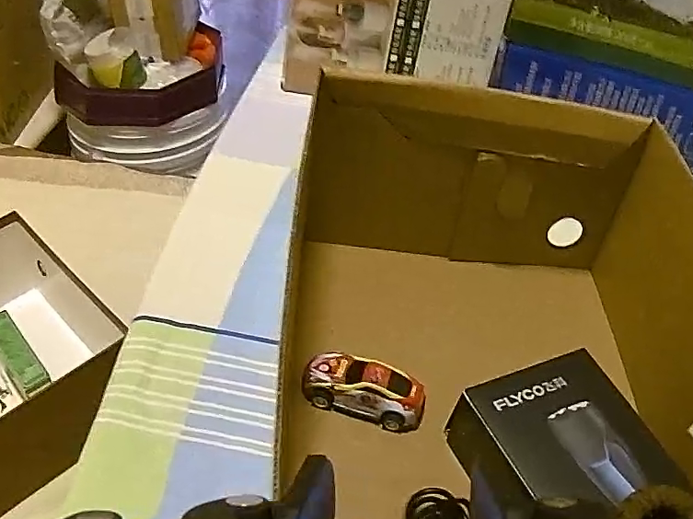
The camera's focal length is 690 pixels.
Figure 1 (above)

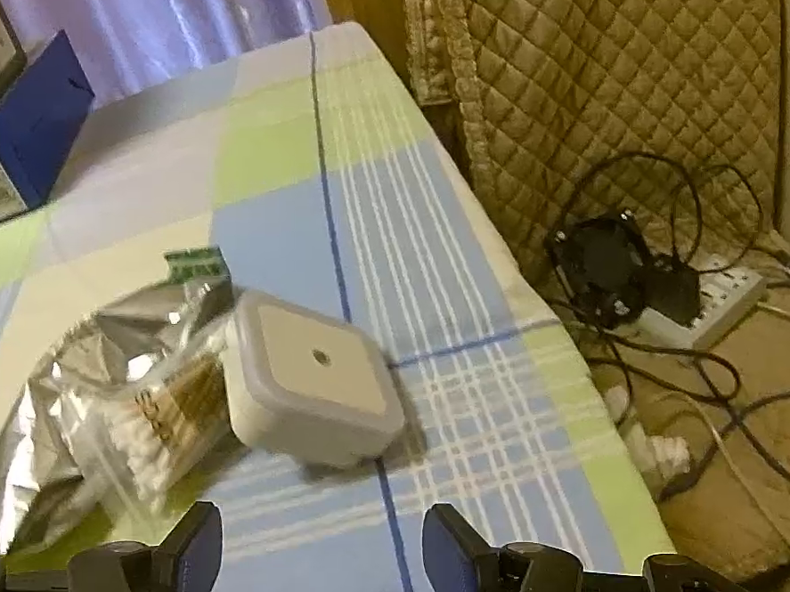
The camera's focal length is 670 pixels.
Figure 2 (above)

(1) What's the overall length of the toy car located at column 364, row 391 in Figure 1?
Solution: I'd guess 66 mm.
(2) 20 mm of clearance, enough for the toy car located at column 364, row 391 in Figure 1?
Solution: No
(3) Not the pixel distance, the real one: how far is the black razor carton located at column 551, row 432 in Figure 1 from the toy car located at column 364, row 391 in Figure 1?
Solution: Around 97 mm, point to point.
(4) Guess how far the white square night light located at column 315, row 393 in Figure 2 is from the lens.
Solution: Approximately 235 mm.
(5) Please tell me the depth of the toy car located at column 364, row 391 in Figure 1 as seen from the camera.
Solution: Its depth is about 351 mm.
